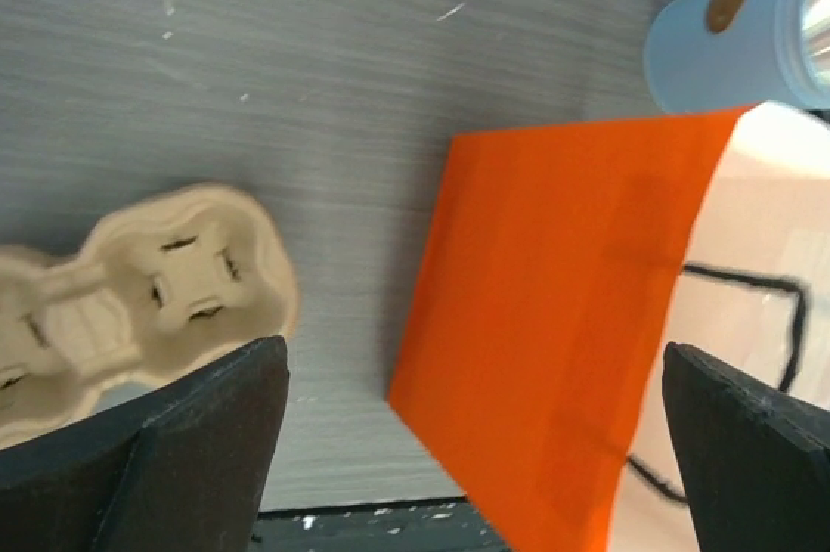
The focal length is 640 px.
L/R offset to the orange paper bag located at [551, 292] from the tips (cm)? right: 3.6
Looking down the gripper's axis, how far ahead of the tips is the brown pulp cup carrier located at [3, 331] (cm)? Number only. 11.7
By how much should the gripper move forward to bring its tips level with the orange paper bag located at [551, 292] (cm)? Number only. 11.4
